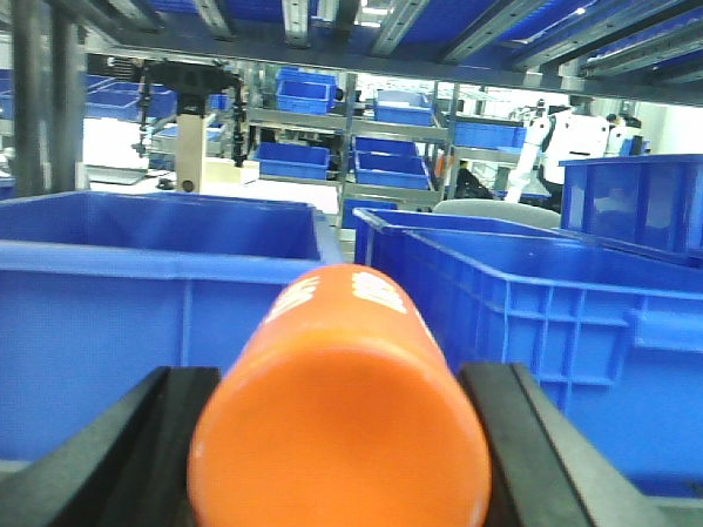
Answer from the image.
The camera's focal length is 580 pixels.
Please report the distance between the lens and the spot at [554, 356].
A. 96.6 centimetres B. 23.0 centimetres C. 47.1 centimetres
C
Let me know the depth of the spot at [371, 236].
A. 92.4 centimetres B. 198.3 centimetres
A
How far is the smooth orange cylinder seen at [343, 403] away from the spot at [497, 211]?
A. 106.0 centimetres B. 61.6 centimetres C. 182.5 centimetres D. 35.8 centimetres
C
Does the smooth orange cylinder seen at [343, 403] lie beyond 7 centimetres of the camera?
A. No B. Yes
B
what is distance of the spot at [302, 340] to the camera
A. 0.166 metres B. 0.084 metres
B
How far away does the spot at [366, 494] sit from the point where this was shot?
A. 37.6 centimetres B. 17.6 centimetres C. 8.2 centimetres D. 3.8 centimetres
C
